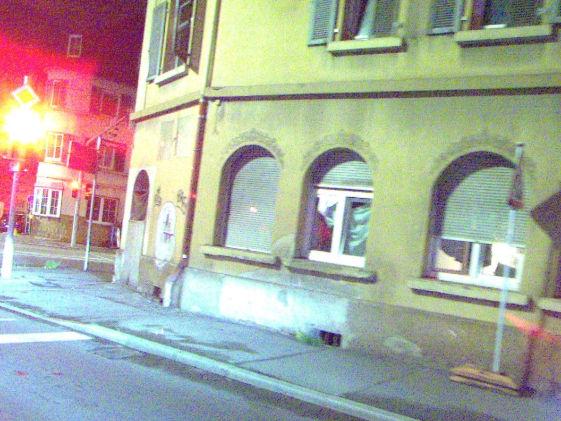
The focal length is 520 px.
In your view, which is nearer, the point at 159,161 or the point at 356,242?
the point at 356,242

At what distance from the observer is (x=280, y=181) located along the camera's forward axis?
30.1 feet

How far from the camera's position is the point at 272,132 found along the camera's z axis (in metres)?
9.19

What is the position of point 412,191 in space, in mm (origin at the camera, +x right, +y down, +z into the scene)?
(1935, -273, 7552)

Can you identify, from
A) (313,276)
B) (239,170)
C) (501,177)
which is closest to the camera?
(501,177)

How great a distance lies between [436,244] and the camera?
7561 millimetres

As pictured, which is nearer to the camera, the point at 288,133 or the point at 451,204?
the point at 451,204

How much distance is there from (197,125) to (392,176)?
4381 mm

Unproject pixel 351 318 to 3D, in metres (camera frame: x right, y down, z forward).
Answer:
(1.09, 1.58, 7.83)

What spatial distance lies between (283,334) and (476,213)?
3616 millimetres

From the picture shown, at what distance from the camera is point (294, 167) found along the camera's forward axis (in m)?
8.84

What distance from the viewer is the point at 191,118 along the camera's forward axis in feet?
35.5

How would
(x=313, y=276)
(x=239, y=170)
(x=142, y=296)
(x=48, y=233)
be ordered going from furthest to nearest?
1. (x=48, y=233)
2. (x=142, y=296)
3. (x=239, y=170)
4. (x=313, y=276)

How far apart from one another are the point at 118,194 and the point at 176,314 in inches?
1032

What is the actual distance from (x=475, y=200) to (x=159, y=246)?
22.2 feet

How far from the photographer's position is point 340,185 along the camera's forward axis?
28.0 ft

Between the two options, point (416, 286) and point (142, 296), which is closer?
point (416, 286)

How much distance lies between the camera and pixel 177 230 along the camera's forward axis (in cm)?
1068

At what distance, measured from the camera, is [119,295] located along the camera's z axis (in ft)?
37.5

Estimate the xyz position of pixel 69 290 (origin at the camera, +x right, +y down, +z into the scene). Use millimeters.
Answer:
(-4481, 1681, 11884)

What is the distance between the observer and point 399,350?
734 centimetres

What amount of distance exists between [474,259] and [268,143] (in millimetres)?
4004

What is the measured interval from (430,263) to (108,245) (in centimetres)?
2925
